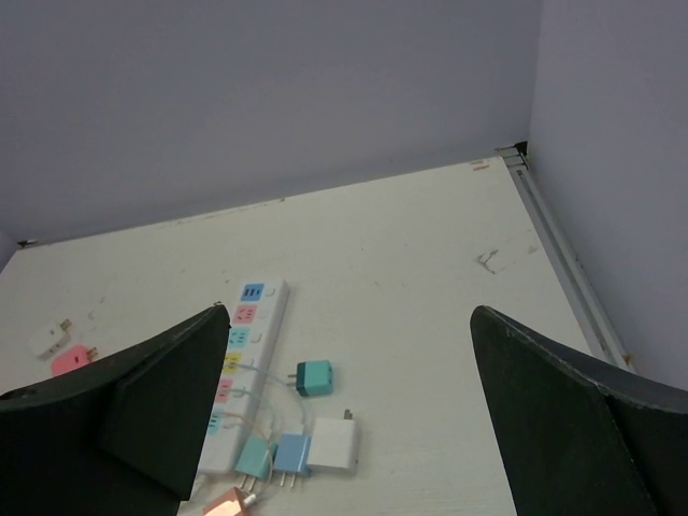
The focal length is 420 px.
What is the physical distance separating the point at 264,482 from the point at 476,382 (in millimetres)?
288

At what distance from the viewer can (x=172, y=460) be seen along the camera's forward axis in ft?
0.344

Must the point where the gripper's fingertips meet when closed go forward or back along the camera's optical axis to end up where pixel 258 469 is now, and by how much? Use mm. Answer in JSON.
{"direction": "forward", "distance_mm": 348}

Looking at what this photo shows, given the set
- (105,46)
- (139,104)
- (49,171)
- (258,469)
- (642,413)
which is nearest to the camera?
(642,413)

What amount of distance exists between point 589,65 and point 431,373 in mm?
454

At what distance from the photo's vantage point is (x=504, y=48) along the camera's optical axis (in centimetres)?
70.2

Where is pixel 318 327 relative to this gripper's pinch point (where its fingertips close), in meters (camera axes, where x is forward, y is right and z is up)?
(0.495, -0.050, -0.077)

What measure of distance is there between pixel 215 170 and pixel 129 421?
33.24 inches

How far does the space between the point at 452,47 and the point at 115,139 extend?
641mm

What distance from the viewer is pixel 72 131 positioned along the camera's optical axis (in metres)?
0.791

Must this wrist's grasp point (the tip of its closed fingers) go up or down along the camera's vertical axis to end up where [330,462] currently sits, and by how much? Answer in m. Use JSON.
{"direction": "down", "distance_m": 0.208}

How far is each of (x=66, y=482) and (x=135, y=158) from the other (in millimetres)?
895

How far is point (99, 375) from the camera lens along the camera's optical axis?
0.084 meters

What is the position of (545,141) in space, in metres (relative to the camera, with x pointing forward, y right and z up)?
(0.741, 0.340, 0.218)

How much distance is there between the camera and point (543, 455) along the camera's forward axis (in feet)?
0.306

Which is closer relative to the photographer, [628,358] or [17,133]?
[628,358]

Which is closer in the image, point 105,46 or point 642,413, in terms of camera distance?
point 642,413

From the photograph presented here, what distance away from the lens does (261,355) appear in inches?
23.70

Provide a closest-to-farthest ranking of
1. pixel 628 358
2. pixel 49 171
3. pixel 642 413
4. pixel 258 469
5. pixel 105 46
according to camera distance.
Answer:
pixel 642 413 < pixel 258 469 < pixel 628 358 < pixel 105 46 < pixel 49 171

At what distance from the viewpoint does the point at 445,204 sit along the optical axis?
76.1cm

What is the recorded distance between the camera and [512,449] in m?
0.111

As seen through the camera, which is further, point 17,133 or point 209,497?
point 17,133

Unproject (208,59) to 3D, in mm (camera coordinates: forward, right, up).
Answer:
(701, -242, 343)

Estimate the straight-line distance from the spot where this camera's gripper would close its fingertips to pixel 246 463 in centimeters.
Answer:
43.7

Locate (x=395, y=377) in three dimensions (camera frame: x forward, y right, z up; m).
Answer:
(0.564, 0.056, -0.151)

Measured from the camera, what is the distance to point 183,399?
0.365ft

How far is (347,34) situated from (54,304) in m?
0.740
